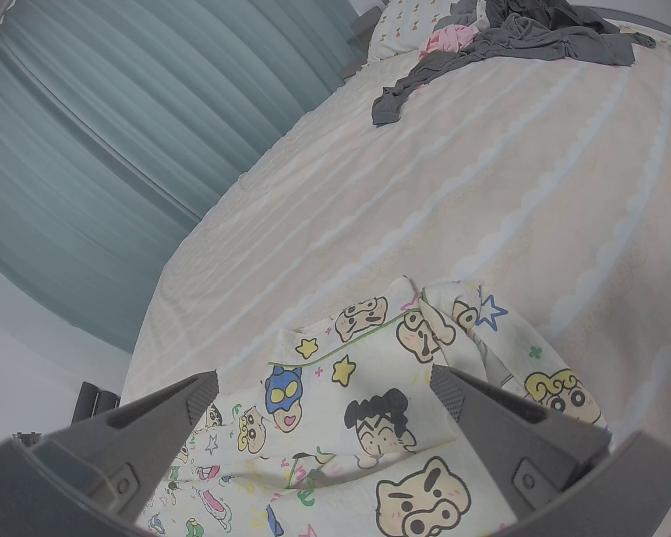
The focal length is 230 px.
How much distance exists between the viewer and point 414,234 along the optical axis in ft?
0.71

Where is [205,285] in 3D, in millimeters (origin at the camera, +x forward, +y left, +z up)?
(503, 319, -44)

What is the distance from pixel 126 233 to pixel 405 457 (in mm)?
1845

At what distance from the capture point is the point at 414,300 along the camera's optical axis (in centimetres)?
17.2

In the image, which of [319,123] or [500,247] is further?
[319,123]

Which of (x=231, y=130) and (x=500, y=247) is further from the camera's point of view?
(x=231, y=130)

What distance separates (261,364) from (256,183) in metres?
0.65

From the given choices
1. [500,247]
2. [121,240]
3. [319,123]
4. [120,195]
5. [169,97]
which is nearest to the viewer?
[500,247]

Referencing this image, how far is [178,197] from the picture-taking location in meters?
1.21

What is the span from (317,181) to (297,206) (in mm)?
67

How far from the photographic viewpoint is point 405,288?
0.18 metres

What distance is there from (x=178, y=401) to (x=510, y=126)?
0.37m

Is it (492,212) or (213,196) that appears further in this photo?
(213,196)

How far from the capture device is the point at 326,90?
1.20m

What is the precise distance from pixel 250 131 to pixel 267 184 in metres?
0.86

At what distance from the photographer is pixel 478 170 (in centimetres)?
20.6

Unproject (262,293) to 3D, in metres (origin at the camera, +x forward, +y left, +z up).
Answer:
(0.325, 0.108, -0.037)

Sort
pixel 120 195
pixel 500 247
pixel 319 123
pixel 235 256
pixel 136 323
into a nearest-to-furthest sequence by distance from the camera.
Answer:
pixel 500 247, pixel 235 256, pixel 319 123, pixel 120 195, pixel 136 323

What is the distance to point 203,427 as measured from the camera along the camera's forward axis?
0.748 feet

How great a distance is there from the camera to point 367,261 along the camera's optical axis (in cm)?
23.4

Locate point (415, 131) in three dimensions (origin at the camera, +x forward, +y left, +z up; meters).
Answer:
(0.315, -0.129, 0.215)

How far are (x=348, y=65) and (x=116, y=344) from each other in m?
3.07

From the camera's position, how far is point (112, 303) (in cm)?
135.6
